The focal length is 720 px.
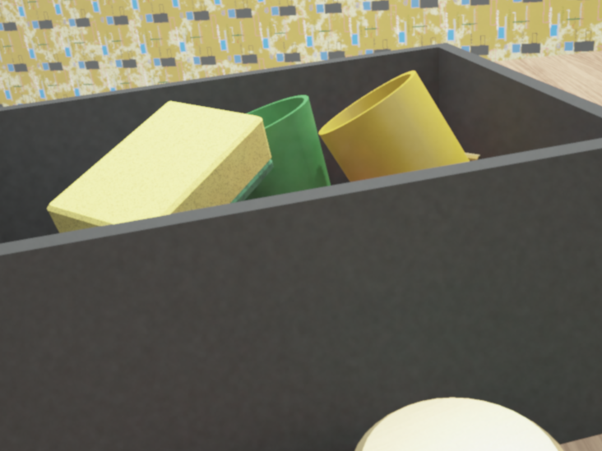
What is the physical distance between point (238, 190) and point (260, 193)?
0.201 feet

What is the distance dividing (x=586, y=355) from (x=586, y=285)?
0.140ft

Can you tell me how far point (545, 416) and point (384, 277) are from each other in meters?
0.134

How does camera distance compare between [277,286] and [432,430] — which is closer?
[432,430]

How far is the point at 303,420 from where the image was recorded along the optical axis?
1.138 ft

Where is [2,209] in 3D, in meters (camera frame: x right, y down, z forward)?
(-0.218, -0.011, 0.524)

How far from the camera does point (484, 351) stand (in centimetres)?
35.5

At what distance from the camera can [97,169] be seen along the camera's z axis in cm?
37.9

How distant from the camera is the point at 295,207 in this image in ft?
0.988

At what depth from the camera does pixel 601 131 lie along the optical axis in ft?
1.195

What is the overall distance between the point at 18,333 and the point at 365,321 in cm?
15.1

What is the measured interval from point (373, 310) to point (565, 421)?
0.459 feet

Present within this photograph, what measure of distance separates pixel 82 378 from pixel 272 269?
3.73 inches

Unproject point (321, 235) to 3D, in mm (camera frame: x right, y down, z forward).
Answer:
(9, 4, 309)

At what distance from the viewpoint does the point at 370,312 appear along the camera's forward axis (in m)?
0.331

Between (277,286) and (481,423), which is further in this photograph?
(277,286)

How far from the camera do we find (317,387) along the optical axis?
341 millimetres

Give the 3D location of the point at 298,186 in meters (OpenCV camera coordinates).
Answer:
(-0.002, -0.024, 0.452)

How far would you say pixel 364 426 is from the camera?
0.357 metres

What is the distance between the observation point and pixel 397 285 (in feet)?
1.077
